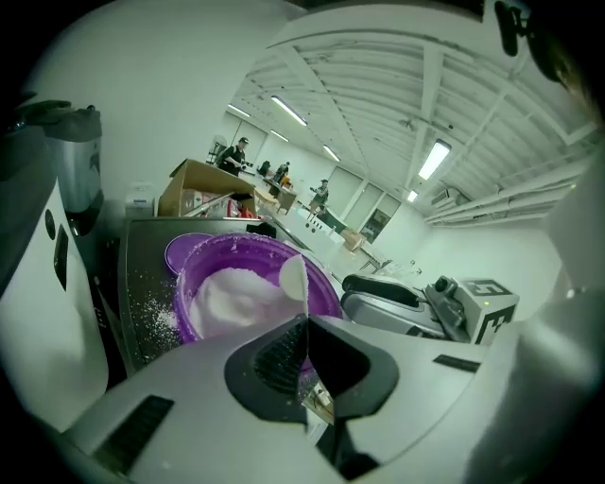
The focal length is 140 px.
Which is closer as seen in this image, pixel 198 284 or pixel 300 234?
pixel 198 284

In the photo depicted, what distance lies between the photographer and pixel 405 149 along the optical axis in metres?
2.047

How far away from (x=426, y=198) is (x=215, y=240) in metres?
4.659

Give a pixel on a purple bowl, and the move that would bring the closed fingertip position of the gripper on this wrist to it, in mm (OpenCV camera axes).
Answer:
(325, 292), offset (20, 11, 74)

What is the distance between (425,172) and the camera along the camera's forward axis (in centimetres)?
171.1

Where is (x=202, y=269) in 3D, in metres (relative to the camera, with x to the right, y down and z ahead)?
(-0.114, 0.029, 0.140)

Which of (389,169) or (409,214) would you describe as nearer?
(389,169)

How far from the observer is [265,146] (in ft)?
15.157

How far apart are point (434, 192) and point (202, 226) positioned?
412.8cm

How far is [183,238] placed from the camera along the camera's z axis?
299 millimetres

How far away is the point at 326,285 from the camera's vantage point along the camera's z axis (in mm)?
187

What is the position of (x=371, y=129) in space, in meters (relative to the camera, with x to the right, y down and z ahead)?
(1.292, -2.192, 2.163)

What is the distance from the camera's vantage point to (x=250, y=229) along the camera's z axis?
50.1 cm

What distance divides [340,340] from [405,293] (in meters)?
0.133

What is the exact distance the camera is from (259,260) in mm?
212

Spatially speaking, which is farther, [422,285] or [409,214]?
[409,214]

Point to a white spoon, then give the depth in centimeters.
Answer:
[294,278], 13.1 centimeters

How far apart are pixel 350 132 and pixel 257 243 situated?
12.418ft

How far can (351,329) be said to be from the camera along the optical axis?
81mm
